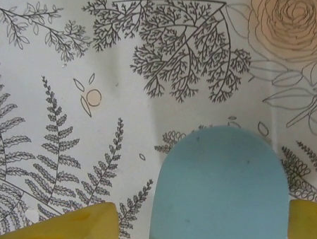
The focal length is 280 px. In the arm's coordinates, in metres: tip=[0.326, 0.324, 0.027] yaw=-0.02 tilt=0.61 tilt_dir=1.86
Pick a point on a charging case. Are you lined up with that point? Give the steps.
Charging case: at (215, 206)
Where the gripper would land if lowered straight down: (202, 215)
Offset right in the image ≈ 0.005 m
Offset up in the image ≈ 0.005 m
Image right, in the arm's axes = (cos(yaw), sin(yaw)) = (cos(-0.02), sin(-0.02)) = (1.000, -0.020)
Image up, in the arm's axes = (-sin(yaw), cos(yaw)) = (0.020, 1.000)
Move = offset right × image right + offset up × image up = 0.005 × (1.000, -0.020) + 0.005 × (0.020, 1.000) = (0.005, 0.005) m
Goal = tip + move = (0.326, 0.324) + (0.005, 0.005) = (0.331, 0.329) m
Length of the move = √(0.005² + 0.005²) = 0.007 m
Lined up (within 0.02 m)? 0.007 < 0.02, so yes
